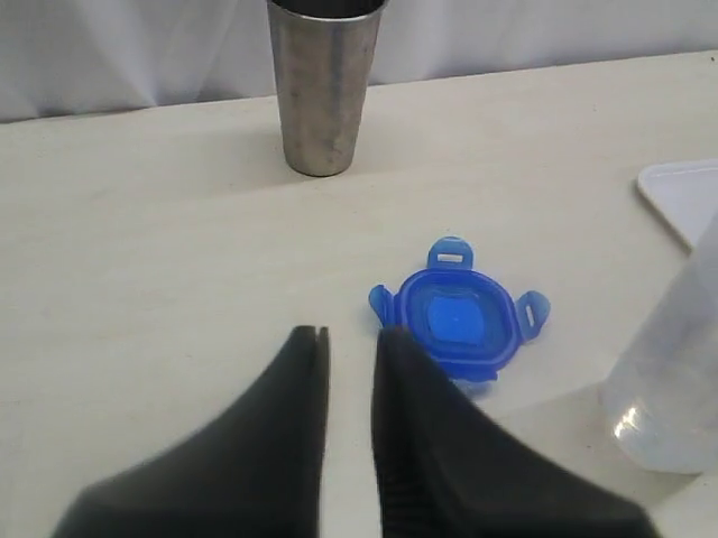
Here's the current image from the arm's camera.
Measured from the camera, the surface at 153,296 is 15.0 inches away.
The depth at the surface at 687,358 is 10.4 inches.
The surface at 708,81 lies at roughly 25.3 inches from the camera.
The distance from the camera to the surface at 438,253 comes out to 16.1 inches.
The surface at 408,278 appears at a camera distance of 15.6 inches.
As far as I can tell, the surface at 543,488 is 2.4 inches from the camera.
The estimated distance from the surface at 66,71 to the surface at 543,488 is 21.2 inches.
